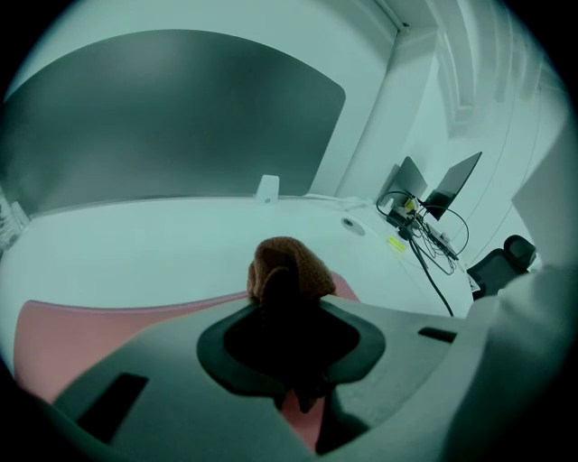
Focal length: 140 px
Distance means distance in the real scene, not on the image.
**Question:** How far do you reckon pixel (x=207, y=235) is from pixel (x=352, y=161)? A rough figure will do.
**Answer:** 757 millimeters

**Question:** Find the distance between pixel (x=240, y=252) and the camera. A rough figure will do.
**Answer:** 164 millimeters

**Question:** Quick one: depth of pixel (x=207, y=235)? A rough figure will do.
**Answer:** 165 millimeters

